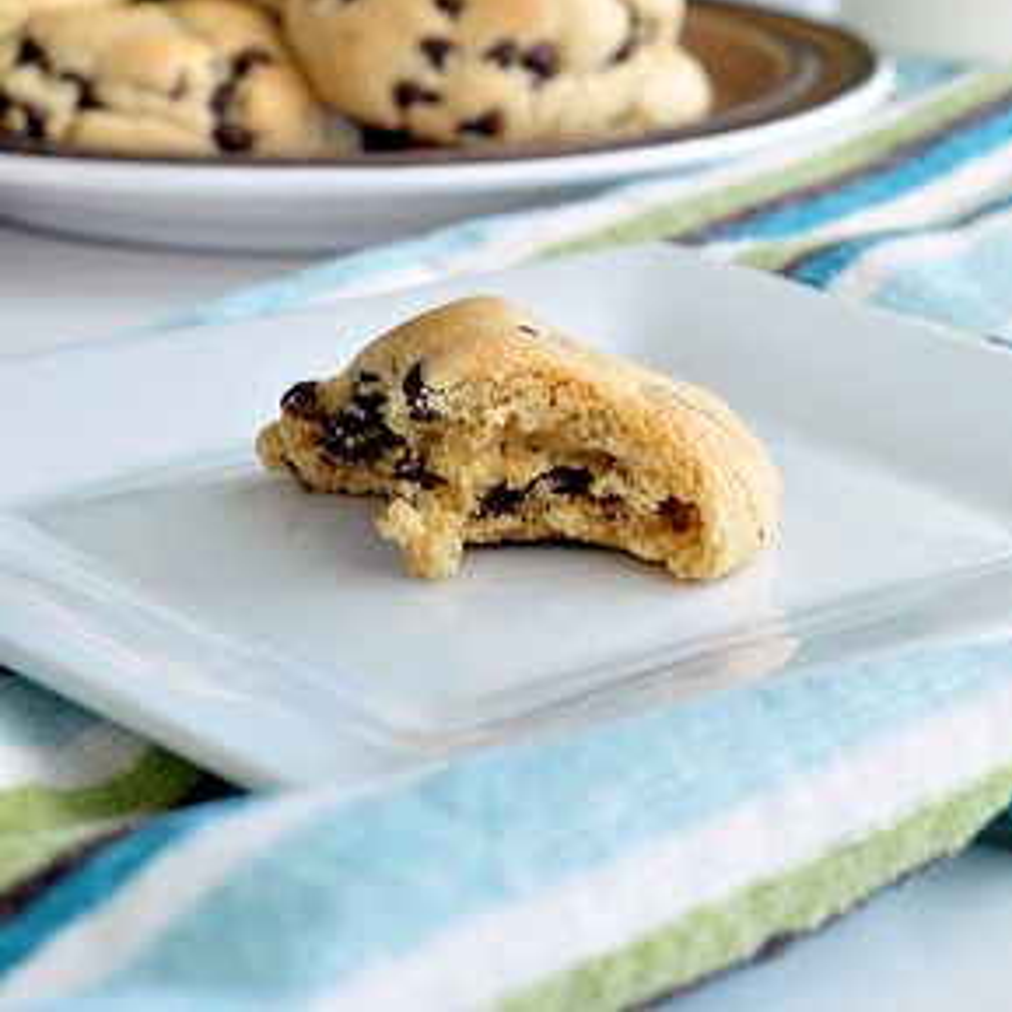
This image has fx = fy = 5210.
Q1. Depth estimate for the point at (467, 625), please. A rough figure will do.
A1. ~26 in.

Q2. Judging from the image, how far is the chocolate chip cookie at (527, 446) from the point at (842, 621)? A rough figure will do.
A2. ~2 in.

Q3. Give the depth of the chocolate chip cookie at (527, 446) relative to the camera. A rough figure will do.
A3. ~27 in.

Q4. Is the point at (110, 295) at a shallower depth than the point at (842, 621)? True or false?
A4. False.

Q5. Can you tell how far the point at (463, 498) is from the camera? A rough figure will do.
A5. ~27 in.

